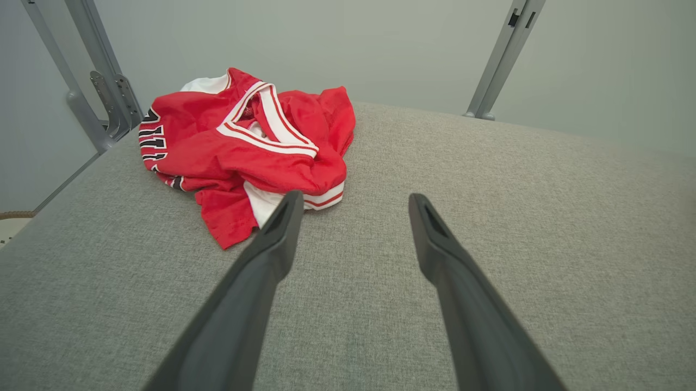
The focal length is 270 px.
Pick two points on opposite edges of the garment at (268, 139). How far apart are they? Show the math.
Physical size ≈ 21.7 cm
Endpoints: (164, 182), (352, 106)
Size in pixels = sqrt((352 - 164)^2 + (182 - 106)^2) = 203 px
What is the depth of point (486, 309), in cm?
6.4
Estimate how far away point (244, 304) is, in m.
0.065
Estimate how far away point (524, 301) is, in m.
0.191
